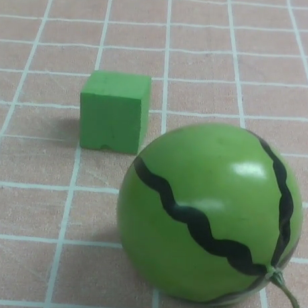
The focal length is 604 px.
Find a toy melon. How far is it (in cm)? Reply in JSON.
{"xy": [210, 213], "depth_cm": 22.3}
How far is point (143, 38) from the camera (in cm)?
46.1
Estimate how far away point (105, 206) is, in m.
0.322
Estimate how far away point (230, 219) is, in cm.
22.3
